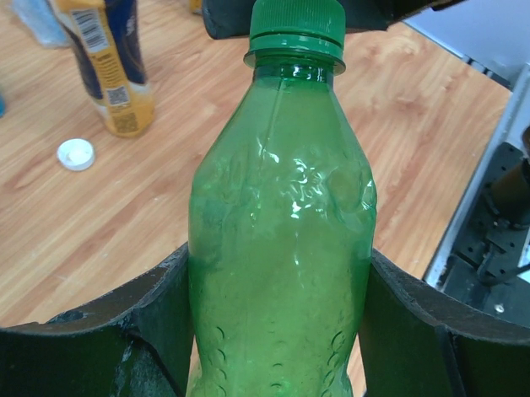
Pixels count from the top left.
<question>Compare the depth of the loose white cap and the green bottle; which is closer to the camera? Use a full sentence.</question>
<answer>Measured from the camera, the closer of the loose white cap and the green bottle is the green bottle.</answer>
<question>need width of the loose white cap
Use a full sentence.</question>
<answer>The estimated width of the loose white cap is 3.4 cm.</answer>
